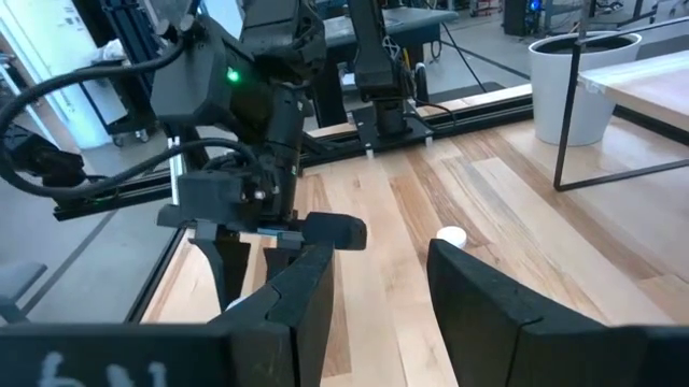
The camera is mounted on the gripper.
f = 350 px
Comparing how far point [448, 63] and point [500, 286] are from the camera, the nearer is point [500, 286].
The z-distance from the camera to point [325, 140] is 710 mm.
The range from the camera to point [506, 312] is 62 mm.
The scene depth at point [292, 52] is 283 mm.
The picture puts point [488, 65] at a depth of 3562 mm.
